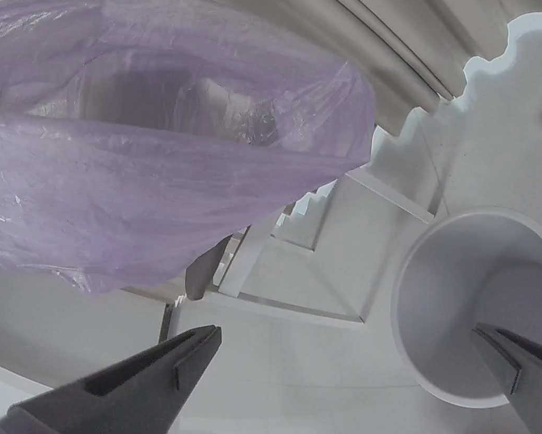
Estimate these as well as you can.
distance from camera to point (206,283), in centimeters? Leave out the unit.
47.9
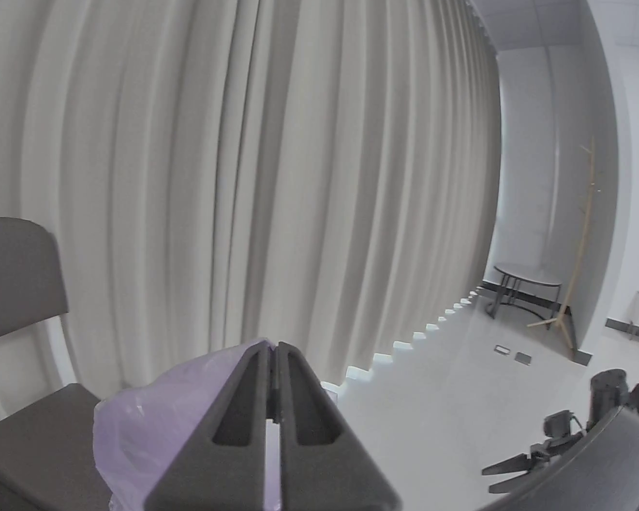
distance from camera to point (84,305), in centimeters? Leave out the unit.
42.2
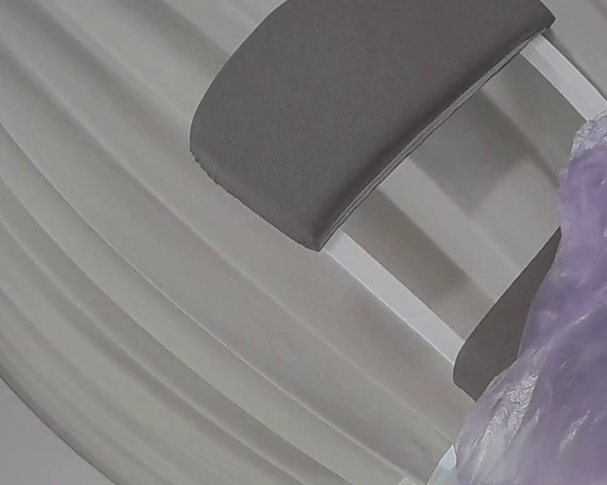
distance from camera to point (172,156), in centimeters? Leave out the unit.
80.8
